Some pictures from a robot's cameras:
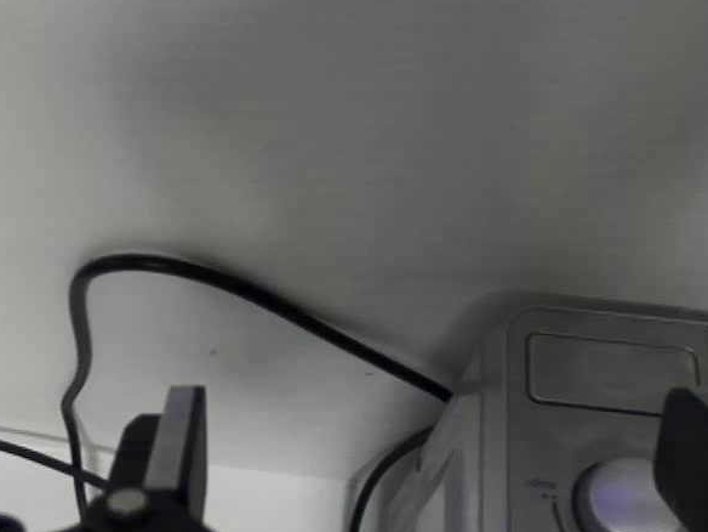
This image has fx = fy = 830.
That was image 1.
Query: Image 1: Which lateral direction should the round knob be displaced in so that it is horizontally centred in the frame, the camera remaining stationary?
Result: left
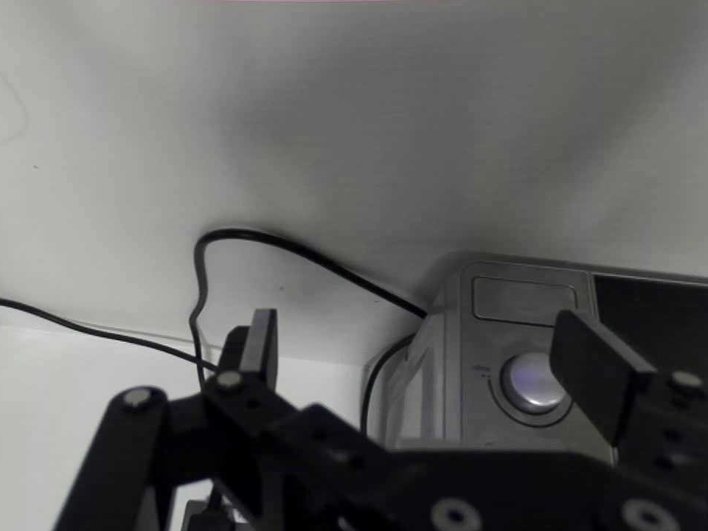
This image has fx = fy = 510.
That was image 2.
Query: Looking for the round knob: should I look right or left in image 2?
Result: right
